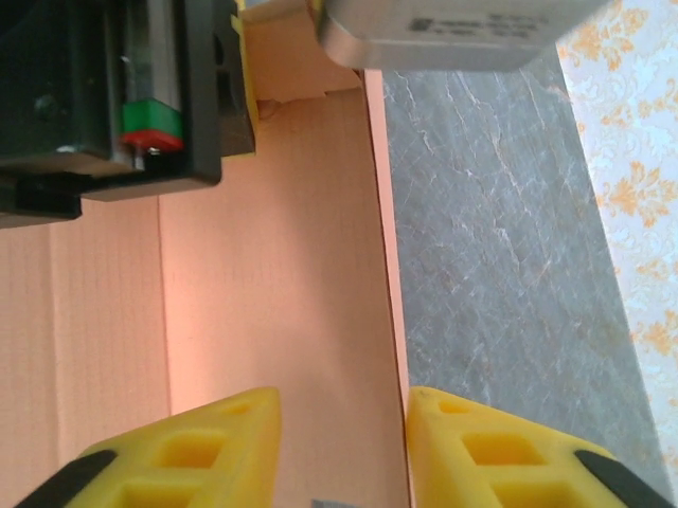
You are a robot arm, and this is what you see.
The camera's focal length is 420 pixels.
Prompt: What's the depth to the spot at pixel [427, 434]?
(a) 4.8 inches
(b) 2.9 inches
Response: b

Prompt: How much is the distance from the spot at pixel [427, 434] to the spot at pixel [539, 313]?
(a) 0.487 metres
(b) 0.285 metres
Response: b

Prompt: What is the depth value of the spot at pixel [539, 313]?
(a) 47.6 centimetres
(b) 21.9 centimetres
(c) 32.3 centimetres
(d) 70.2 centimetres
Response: c

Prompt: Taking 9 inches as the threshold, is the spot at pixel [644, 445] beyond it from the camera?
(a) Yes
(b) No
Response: a

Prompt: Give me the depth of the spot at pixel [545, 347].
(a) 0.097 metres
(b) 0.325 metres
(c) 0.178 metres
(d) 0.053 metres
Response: b

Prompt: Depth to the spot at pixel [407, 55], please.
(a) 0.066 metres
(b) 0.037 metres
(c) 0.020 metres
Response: a

